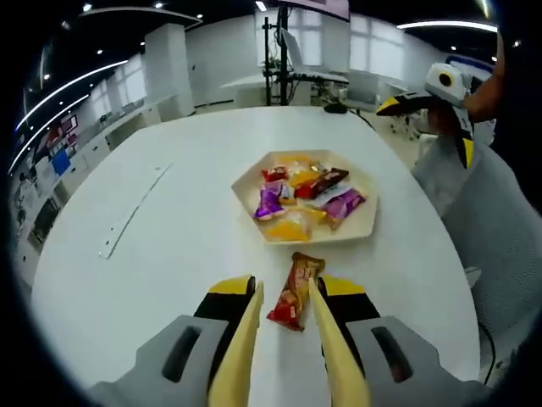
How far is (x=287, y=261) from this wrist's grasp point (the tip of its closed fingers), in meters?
0.077

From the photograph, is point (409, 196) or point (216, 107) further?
point (216, 107)

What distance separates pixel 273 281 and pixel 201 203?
7.04 inches

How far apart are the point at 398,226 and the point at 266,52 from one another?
177.7 cm

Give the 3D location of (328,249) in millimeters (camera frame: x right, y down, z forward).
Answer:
(54, 59, 208)

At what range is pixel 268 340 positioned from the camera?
13.3cm

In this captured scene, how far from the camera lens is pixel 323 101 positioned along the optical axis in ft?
10.935

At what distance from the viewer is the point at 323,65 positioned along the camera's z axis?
3.258m

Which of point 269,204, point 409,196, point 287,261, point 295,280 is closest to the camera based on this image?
point 295,280

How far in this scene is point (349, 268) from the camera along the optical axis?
18.7 centimetres

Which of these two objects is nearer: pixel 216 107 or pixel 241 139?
pixel 241 139

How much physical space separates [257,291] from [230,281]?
0.017m

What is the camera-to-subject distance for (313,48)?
9.828ft

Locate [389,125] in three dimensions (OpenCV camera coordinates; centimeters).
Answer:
(194.3, -137.5, 266.0)

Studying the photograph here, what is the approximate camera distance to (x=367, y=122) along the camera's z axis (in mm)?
529

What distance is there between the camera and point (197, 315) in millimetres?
62

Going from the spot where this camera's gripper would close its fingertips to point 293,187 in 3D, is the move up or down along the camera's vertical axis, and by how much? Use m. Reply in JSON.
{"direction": "up", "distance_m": 0.070}

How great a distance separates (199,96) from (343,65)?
3.698m

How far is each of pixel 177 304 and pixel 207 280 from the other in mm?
51

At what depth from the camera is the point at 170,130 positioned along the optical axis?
0.608 m

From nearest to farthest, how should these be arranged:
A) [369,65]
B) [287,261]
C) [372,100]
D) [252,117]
1. [287,261]
2. [252,117]
3. [372,100]
4. [369,65]

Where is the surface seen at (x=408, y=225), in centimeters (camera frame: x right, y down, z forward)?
(19.0, 3.8, 22.4)

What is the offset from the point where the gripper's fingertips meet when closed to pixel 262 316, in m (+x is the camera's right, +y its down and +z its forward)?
(-0.019, 0.065, 0.027)

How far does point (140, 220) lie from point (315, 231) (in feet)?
0.996

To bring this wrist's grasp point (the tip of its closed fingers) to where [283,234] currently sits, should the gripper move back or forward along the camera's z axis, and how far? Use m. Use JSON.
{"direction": "forward", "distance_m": 0.065}

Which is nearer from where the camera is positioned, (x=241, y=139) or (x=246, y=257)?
(x=246, y=257)

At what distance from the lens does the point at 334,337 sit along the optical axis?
5.1 centimetres
